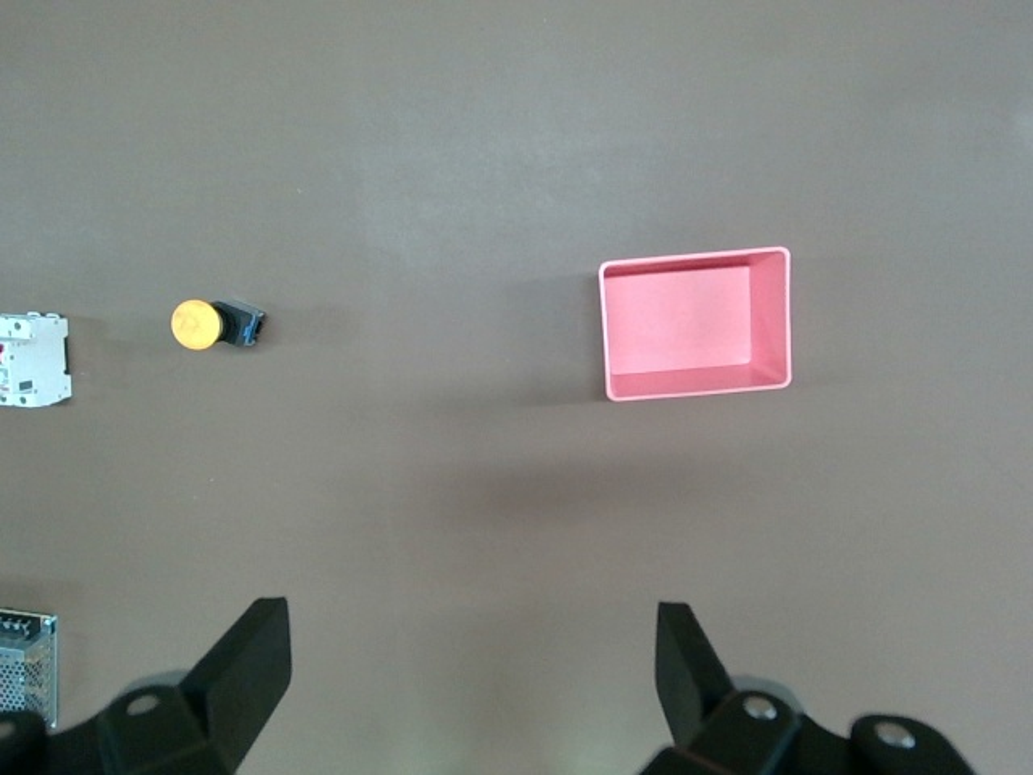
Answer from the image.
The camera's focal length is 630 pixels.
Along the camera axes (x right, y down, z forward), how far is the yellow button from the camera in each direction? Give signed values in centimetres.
(-25.2, -5.5, 48.2)

